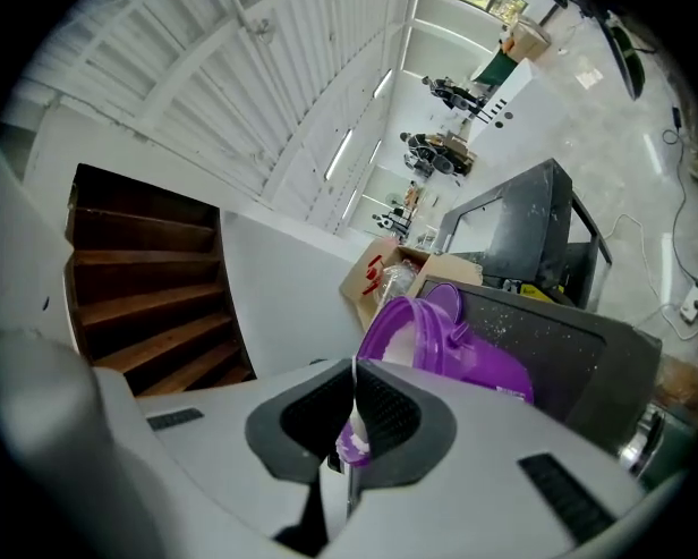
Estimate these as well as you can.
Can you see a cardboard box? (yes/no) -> Yes
